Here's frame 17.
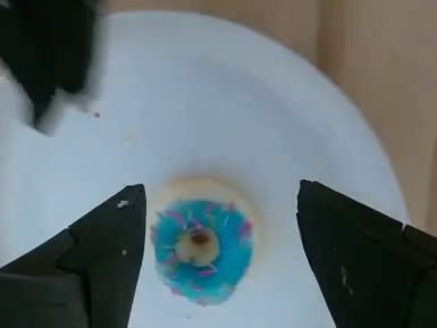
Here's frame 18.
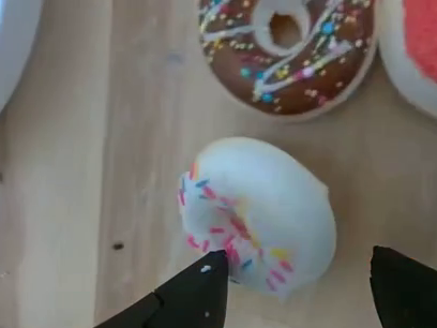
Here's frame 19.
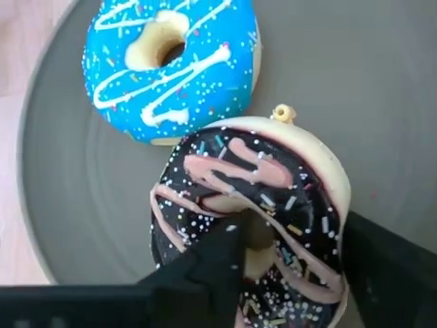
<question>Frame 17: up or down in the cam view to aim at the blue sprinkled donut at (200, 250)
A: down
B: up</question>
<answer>A: down</answer>
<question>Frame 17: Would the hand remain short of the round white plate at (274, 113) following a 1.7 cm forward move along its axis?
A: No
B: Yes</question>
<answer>B: Yes</answer>
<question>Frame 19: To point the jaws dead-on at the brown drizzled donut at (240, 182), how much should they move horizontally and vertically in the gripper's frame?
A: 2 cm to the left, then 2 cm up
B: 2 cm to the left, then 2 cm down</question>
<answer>A: 2 cm to the left, then 2 cm up</answer>
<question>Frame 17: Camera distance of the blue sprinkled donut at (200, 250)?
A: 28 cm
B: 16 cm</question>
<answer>B: 16 cm</answer>
